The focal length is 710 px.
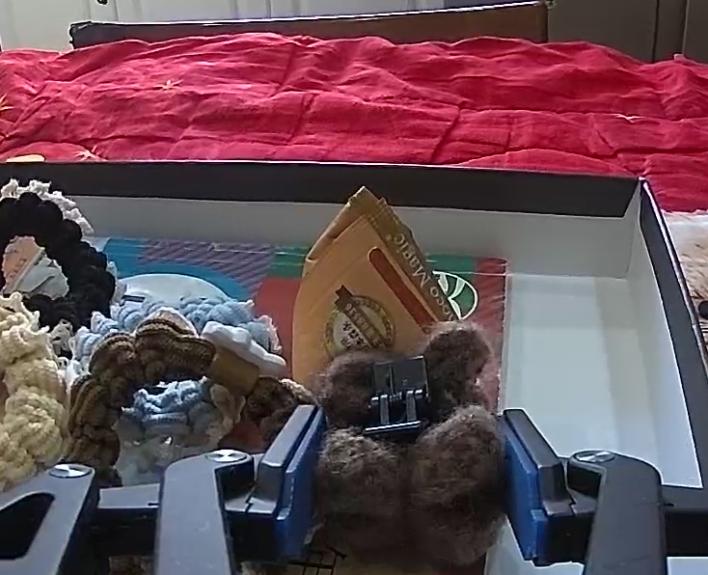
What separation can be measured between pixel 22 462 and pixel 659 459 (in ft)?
0.548

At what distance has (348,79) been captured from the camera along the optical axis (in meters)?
0.441

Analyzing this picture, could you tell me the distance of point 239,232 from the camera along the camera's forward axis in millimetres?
270

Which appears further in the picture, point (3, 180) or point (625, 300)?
point (3, 180)

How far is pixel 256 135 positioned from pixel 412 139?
8.5cm

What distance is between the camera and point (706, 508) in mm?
82

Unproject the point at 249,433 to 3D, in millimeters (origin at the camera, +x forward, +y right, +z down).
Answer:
(181, -27, 38)

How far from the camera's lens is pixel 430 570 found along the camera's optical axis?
152 mm

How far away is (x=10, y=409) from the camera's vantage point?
18.0 cm

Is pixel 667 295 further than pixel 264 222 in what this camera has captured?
No

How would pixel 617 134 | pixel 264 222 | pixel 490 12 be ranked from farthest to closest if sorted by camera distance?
pixel 490 12
pixel 617 134
pixel 264 222

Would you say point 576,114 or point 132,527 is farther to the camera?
point 576,114

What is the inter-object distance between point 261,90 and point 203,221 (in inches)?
7.32

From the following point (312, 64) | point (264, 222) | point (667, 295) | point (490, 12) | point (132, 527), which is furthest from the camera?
point (490, 12)

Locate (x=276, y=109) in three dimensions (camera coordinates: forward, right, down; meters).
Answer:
(0.390, -0.044, -0.098)

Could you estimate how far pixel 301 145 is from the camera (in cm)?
36.1

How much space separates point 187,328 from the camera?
177 millimetres

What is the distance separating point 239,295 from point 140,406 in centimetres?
7.3

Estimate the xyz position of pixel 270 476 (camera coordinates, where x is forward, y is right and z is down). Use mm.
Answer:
(100, -12, 27)

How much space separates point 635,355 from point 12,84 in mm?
466

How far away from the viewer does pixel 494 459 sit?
4.84 inches

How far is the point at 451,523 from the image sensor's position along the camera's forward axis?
132 millimetres

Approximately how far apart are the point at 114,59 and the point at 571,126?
0.358 metres
